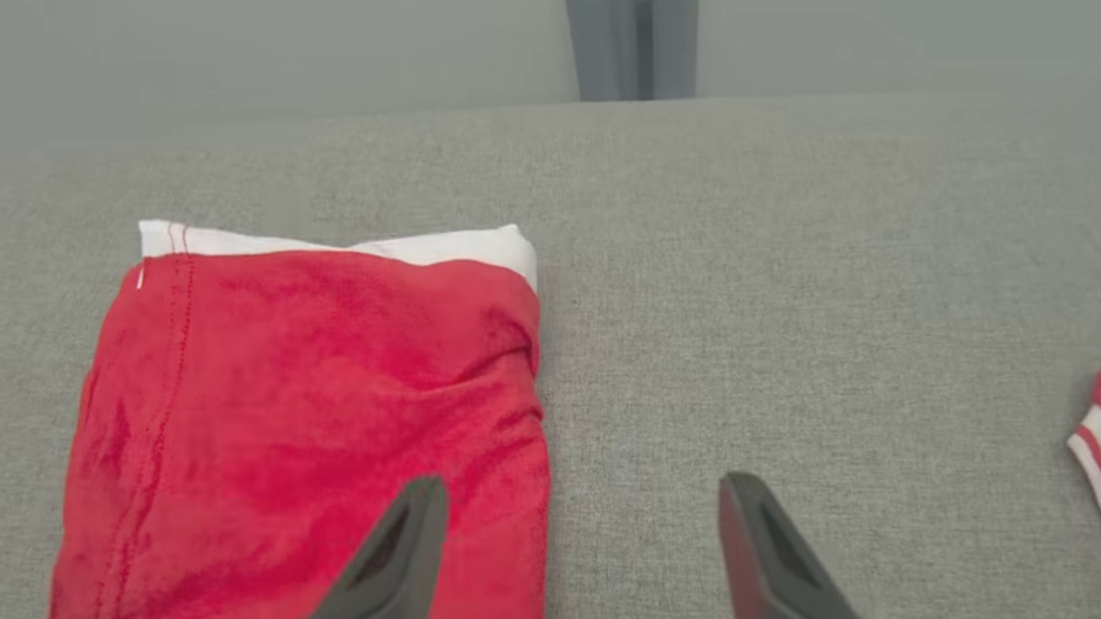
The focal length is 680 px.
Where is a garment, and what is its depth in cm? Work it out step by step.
Location: (313, 372)
Opposite edges: (72, 455), (548, 478)
Span in pixels = sqrt((548 - 72)^2 + (478 - 455)^2) = 477 px
Real span ≈ 15.0 cm
Depth = focal length * real span / span in pixels = 680 * 15.0 / 477 = 21.4 cm
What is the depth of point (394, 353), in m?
0.23
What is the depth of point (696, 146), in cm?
31.2
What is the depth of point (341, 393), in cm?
21.9
